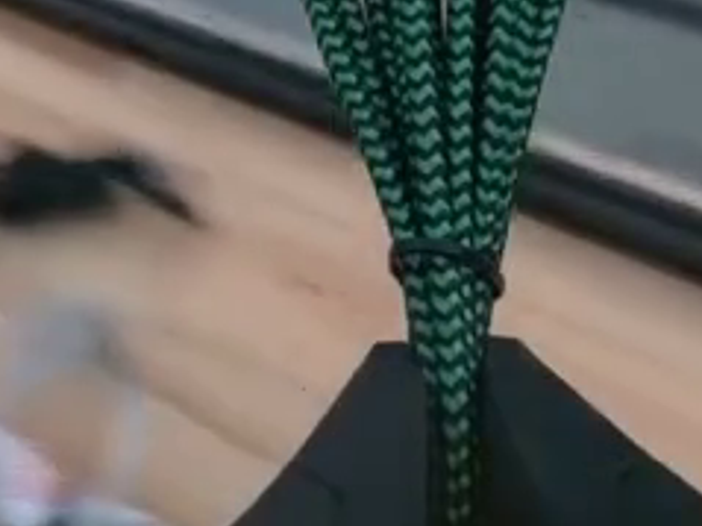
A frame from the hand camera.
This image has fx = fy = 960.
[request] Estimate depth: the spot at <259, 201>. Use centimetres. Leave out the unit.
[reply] 39.8
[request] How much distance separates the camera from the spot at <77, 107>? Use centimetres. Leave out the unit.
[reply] 44.2
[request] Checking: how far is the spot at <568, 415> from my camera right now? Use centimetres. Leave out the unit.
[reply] 8.5
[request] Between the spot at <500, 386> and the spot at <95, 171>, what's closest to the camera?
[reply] spot at <500, 386>
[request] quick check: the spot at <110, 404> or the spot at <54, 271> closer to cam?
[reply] spot at <110, 404>
